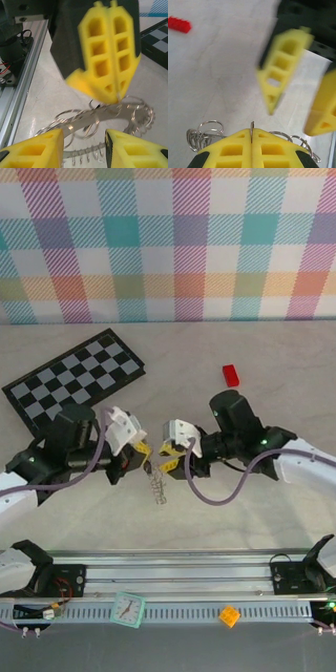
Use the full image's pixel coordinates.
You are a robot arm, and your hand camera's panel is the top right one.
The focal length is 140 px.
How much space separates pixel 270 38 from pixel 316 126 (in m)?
0.068

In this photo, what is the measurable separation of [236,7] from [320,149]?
505mm

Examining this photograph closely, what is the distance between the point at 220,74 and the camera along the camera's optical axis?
33.5 cm

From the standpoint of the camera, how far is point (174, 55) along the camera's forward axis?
349mm

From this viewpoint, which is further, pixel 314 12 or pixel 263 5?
pixel 263 5

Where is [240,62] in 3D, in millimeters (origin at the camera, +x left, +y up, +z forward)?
(32, 56, 363)

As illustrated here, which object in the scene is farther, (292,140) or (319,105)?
(292,140)

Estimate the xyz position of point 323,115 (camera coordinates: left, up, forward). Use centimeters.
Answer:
(-4.8, -2.1, 9.2)

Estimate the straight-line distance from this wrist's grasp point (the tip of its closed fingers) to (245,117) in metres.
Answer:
0.198

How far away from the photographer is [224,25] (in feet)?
1.434

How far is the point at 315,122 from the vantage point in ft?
0.316

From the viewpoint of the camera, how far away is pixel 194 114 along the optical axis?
276mm

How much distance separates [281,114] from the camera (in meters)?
0.300

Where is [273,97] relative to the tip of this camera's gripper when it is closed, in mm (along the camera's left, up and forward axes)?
(-16, 26, 7)

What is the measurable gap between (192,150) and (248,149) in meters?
0.224

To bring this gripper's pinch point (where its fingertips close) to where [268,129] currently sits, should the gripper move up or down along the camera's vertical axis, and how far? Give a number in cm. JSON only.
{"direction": "down", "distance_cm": 5.8}

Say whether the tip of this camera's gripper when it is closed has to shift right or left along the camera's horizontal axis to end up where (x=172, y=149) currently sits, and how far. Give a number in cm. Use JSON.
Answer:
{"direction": "left", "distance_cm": 14.1}

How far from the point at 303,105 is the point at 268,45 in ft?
0.860

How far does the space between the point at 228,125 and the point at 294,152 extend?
228mm

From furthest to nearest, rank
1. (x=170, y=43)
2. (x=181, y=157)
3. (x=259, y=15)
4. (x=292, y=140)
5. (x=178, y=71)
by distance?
(x=259, y=15) > (x=170, y=43) > (x=178, y=71) > (x=292, y=140) > (x=181, y=157)

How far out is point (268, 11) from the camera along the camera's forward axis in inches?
20.11

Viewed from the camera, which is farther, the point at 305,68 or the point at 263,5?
the point at 263,5

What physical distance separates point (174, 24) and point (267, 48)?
1.308 feet

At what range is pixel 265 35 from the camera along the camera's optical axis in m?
0.437

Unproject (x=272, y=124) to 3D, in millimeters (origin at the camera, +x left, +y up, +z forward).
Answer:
(-43, -84, 286)

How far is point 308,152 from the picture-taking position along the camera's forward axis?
267 millimetres

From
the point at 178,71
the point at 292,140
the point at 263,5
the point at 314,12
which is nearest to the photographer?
the point at 314,12
